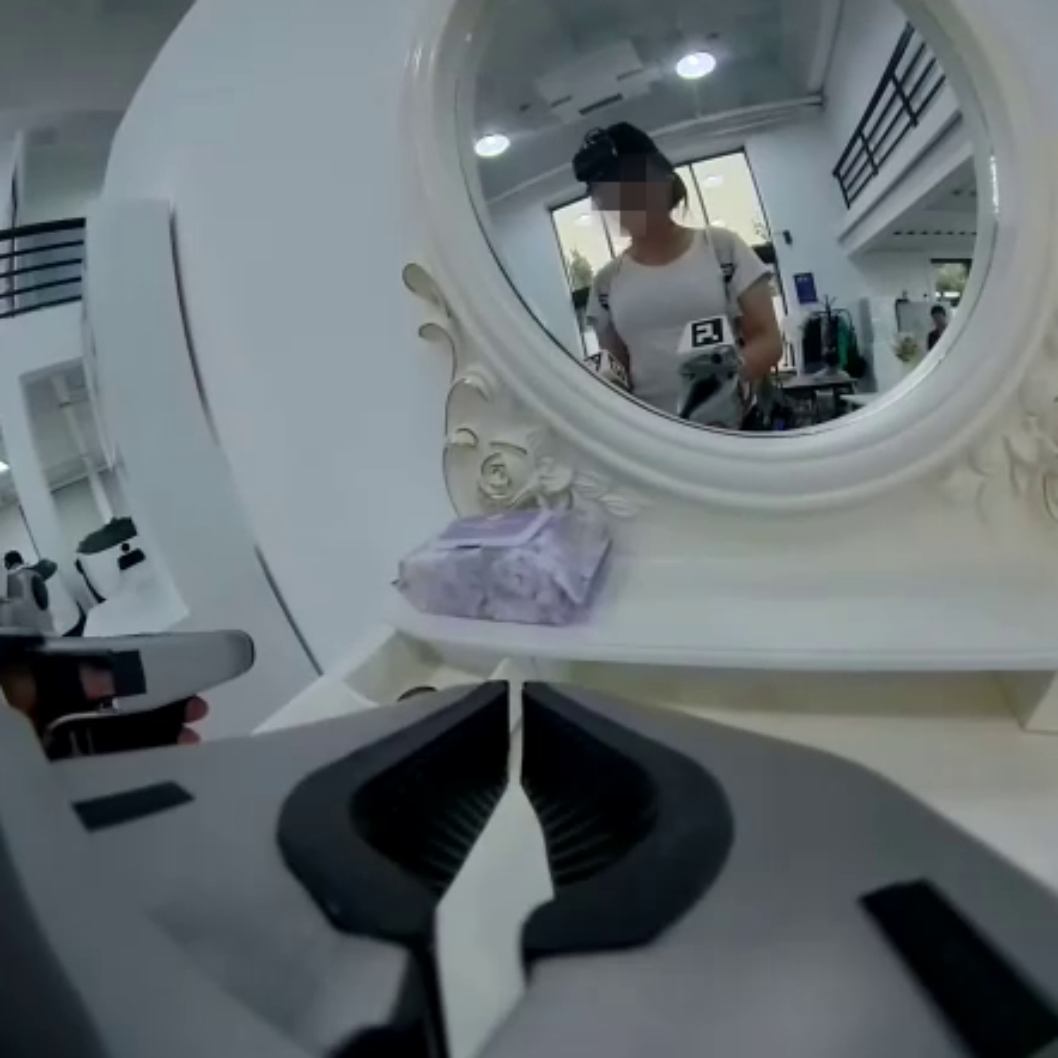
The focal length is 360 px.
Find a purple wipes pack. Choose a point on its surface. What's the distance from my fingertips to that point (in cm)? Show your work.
Where the fingertips would meet: pixel (499, 673), depth ~ 10.7 cm
Purple wipes pack: pixel (506, 566), depth ~ 25.2 cm
Ahead = object depth - fingertip depth = 25.2 - 10.7 = 14.5 cm
Right of the fingertips ~ -0.4 cm
Down from the fingertips ~ -0.9 cm
Straight-line distance = sqrt(ahead**2 + right**2 + down**2) = sqrt(14.5**2 + (-0.4)**2 + (-0.9)**2) = 14.5 cm
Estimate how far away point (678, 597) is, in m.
0.255
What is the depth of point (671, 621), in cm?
23.1
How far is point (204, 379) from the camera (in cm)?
74.2
